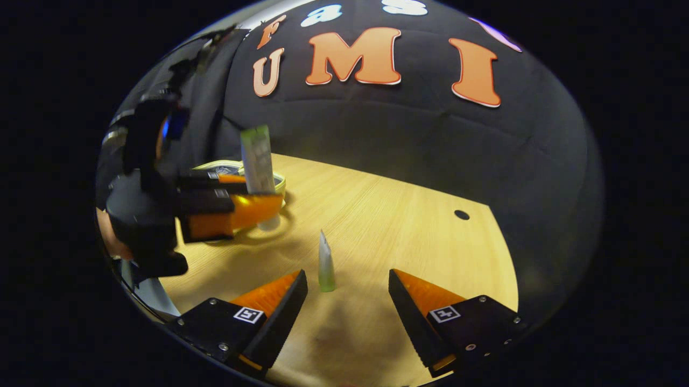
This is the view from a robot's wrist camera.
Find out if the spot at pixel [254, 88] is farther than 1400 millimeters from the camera no
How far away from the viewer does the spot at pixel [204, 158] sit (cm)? 85.7 centimeters
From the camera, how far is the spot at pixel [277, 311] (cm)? 7.7 centimeters
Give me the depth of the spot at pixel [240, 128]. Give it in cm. 84.1 centimeters
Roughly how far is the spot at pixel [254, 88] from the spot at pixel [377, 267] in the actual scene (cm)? 102.7 centimeters
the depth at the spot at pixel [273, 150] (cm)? 82.7 centimeters
